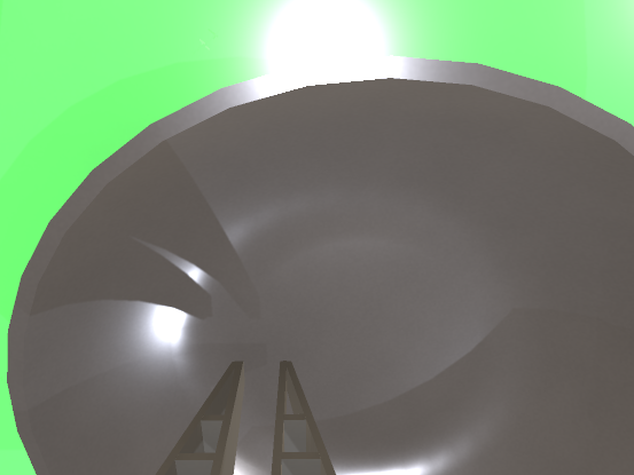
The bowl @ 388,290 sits 12.2 cm from the camera.
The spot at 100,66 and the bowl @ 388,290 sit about 8.0 cm from each other.
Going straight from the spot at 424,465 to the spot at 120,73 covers 12.5 cm.
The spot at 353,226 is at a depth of 11.6 cm.
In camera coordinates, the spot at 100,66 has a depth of 10.6 cm.
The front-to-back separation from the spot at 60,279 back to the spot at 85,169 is 2.2 cm.
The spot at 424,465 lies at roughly 14.2 cm from the camera.
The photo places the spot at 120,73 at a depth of 10.7 cm.
